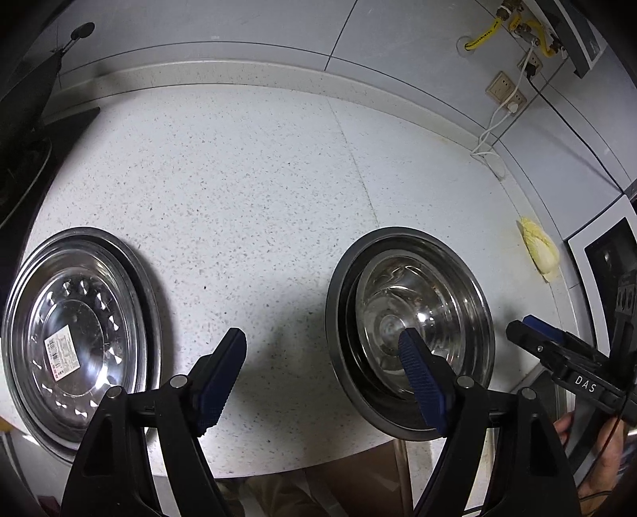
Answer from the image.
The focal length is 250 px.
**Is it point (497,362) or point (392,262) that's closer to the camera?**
point (392,262)

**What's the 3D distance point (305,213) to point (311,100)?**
28.4 centimeters

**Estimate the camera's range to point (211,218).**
22.3 centimeters

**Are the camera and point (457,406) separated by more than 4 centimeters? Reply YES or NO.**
YES

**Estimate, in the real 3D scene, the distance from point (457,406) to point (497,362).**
31.0 centimeters

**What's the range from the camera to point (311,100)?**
38.6 centimeters

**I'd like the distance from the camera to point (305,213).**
26.2 centimeters

